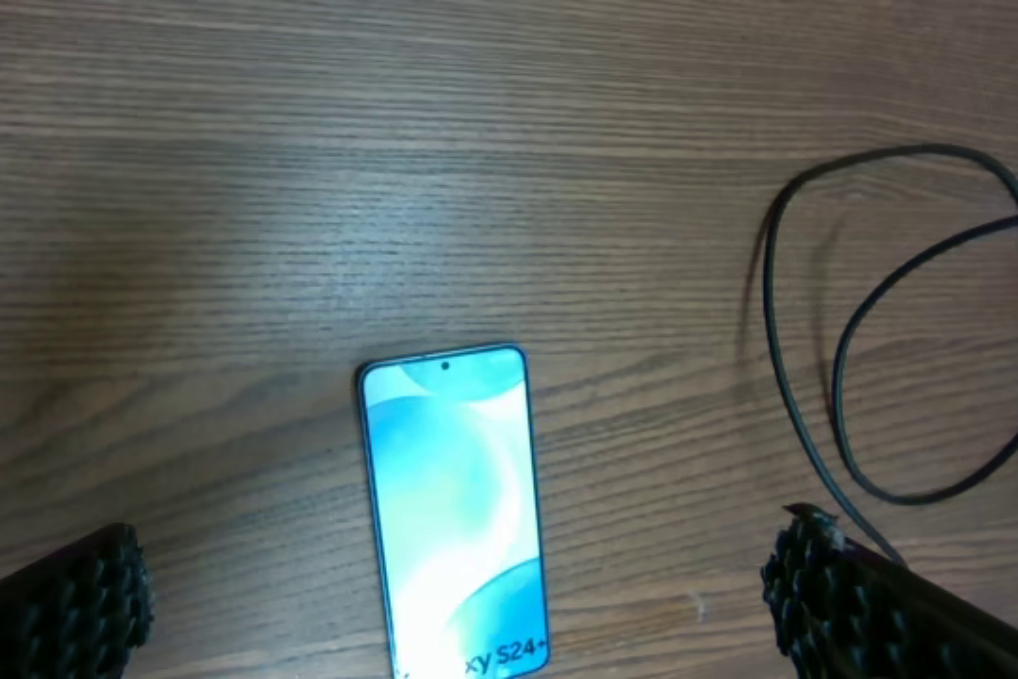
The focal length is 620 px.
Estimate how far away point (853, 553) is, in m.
0.08
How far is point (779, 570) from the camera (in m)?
0.09
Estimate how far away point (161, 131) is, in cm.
23.1
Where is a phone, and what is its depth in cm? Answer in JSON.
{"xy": [445, 404], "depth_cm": 26.3}
